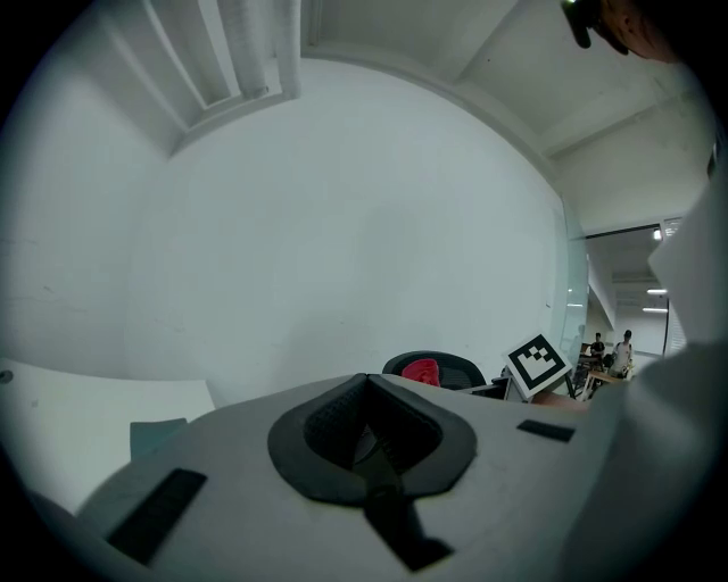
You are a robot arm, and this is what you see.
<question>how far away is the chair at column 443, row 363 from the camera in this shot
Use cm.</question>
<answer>about 32.7 cm</answer>
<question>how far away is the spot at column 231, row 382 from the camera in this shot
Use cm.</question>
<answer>about 47.6 cm</answer>
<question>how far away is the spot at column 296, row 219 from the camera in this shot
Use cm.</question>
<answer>about 53.4 cm</answer>
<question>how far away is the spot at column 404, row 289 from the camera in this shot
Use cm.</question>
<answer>about 61.3 cm</answer>
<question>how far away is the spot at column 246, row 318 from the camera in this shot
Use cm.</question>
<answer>about 49.7 cm</answer>
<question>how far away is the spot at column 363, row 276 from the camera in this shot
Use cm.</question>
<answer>about 58.1 cm</answer>
